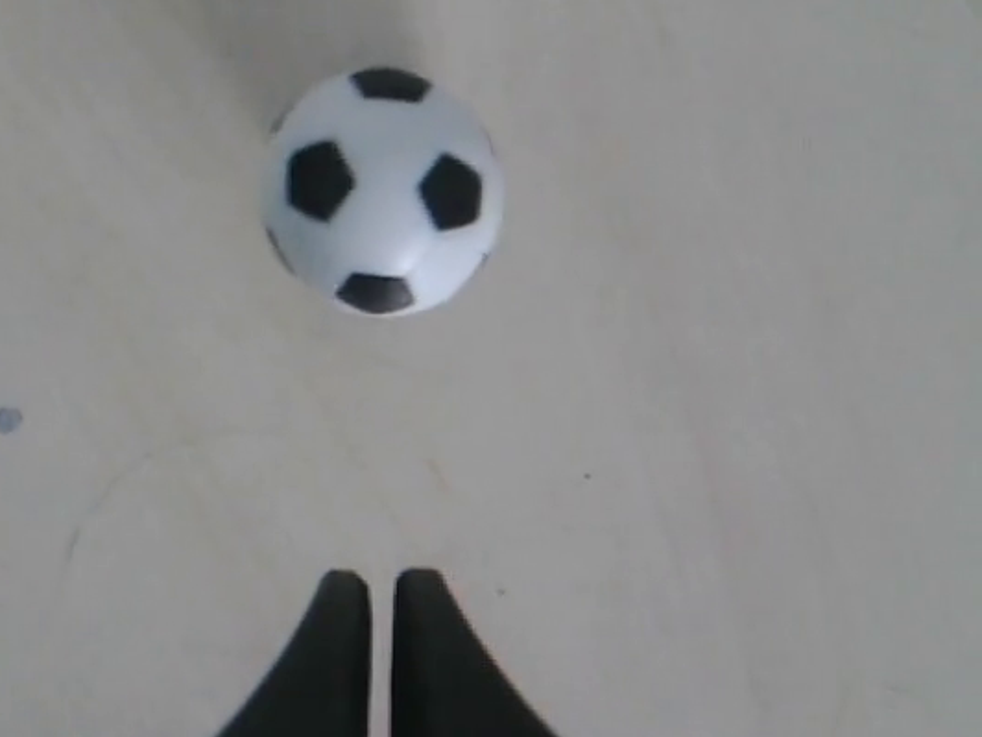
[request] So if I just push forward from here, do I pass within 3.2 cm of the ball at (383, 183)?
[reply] no
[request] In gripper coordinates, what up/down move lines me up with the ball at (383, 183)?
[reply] up: 5.6 cm
